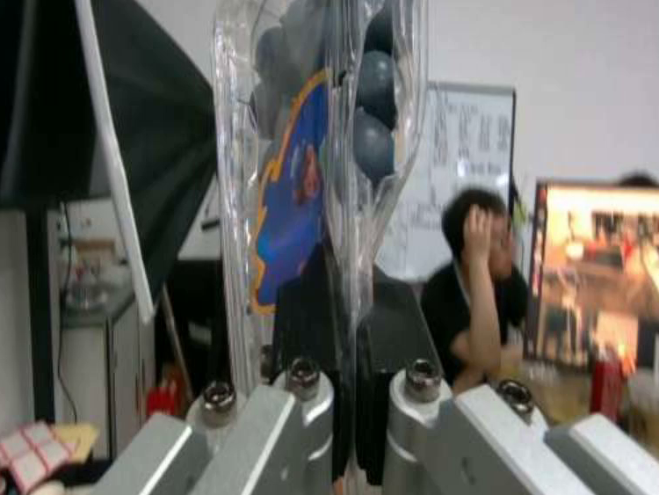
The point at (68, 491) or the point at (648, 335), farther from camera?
point at (648, 335)
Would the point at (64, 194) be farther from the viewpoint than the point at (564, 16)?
no
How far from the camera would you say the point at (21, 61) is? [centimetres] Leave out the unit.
83.1
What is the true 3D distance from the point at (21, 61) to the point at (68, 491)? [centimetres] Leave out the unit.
74.2
